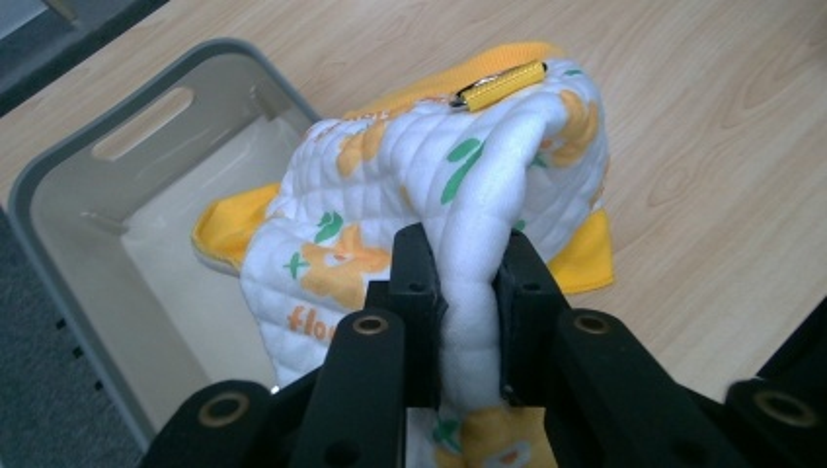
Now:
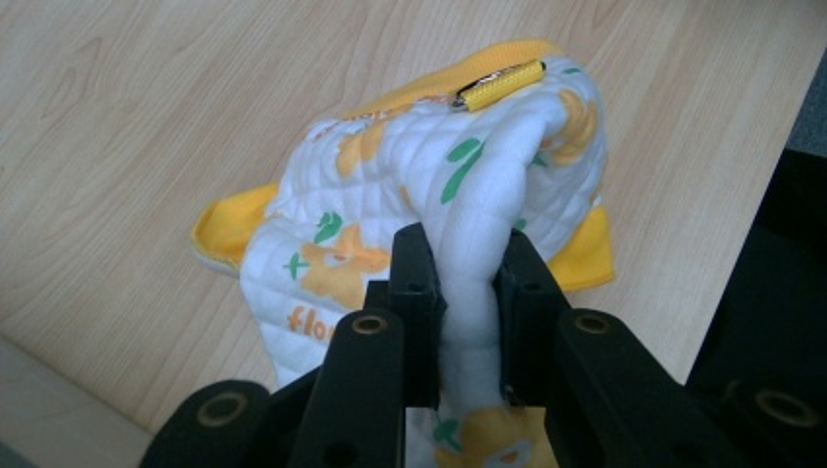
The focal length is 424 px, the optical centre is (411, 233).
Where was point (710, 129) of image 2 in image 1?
out of view
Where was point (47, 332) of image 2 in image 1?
hidden
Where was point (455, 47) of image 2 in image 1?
[664, 69]
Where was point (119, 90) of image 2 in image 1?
[429, 36]
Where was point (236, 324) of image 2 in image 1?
hidden
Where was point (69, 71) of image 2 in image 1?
[400, 16]
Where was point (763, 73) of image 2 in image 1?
out of view
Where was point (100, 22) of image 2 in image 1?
out of view
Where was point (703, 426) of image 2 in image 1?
on the gripper
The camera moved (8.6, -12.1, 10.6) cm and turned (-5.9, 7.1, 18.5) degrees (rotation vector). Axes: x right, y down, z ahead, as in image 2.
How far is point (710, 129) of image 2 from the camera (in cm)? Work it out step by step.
Same point in image 1: out of view, so can't triangulate
Depth: about 25.1 cm
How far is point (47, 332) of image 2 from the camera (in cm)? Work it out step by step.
Same point in image 1: hidden, so can't triangulate
Depth: about 23.7 cm
